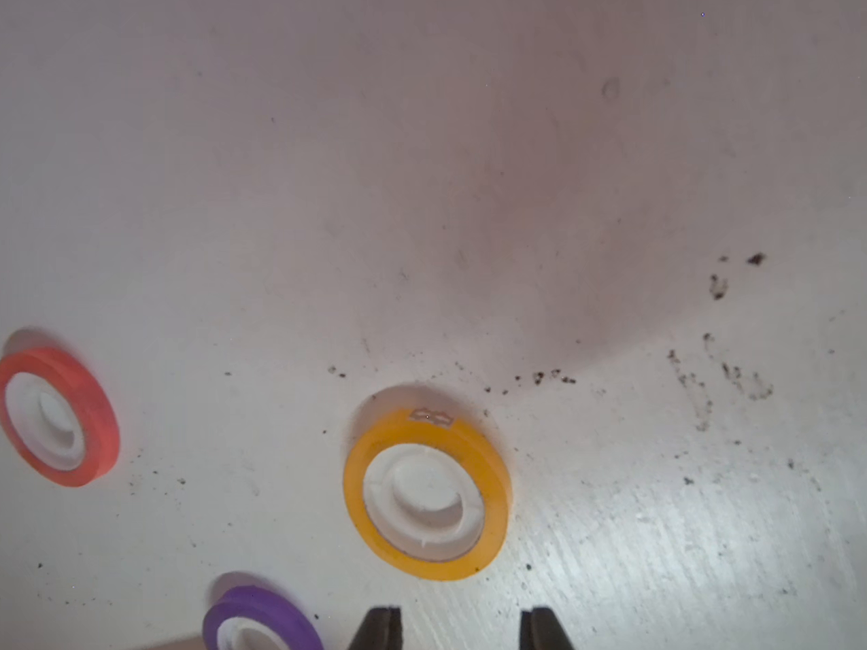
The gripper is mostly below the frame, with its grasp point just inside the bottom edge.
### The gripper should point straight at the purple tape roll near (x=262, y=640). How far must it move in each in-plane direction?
9.3 centimeters left, then 9.7 centimeters down

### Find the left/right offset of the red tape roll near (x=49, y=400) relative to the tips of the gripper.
17.7 centimeters left

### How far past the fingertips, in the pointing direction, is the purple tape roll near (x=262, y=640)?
6.7 centimeters

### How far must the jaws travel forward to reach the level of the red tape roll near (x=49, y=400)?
10.1 centimeters

